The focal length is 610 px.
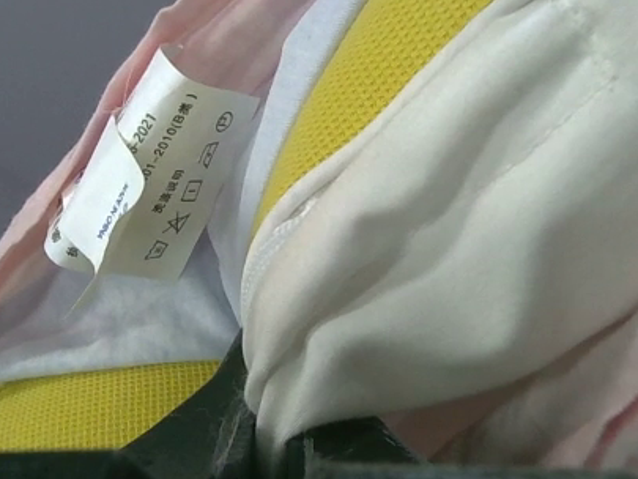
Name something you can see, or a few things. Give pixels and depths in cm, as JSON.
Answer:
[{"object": "cream pillow", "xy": [487, 218], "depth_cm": 8.1}, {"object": "care label", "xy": [148, 178], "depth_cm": 11.6}]

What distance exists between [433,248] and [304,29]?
0.048m

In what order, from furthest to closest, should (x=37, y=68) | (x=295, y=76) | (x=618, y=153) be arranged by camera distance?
(x=37, y=68), (x=295, y=76), (x=618, y=153)

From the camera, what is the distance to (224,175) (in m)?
0.122

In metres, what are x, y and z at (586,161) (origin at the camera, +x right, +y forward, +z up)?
(0.033, 0.076, 0.010)

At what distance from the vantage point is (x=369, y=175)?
84 millimetres

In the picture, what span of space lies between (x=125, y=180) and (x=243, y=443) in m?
0.056

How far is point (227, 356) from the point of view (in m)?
0.121

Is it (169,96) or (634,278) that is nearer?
(634,278)

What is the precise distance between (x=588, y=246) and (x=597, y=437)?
0.099 feet

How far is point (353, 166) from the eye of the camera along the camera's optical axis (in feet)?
0.289

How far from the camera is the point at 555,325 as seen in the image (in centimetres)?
8.5

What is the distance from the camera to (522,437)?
0.097 m

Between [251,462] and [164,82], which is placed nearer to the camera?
[251,462]

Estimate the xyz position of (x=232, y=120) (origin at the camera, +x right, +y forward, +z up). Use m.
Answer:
(-0.016, 0.117, 0.023)

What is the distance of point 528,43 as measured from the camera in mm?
77

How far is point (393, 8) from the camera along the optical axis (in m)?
0.092
